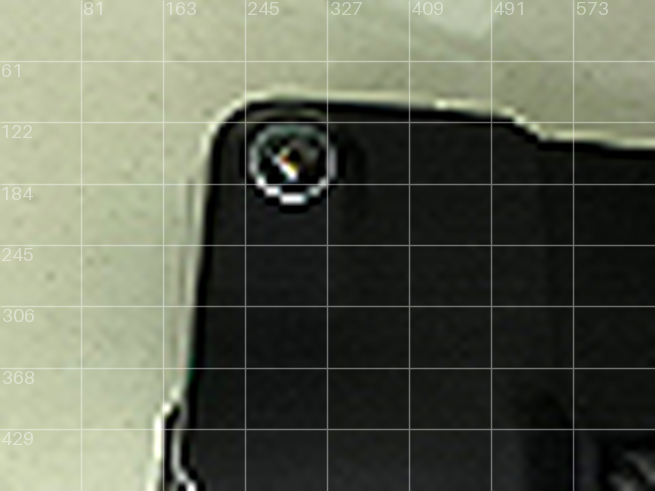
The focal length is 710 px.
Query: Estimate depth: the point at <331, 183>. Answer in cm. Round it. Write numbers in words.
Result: forty-seven centimetres
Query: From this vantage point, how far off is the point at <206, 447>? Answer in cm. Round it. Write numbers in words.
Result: forty-two centimetres
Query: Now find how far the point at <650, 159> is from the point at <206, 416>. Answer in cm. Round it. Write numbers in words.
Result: thirty-nine centimetres
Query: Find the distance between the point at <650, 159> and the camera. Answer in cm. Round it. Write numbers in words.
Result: fifty-four centimetres
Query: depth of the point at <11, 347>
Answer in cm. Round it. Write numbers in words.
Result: seventy-two centimetres
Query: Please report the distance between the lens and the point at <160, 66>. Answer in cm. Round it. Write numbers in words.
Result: eighty centimetres
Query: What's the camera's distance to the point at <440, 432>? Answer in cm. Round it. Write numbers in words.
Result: forty-two centimetres
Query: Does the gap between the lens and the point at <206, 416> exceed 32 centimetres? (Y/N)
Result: Y
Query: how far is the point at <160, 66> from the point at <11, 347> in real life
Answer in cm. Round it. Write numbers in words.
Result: thirty-two centimetres
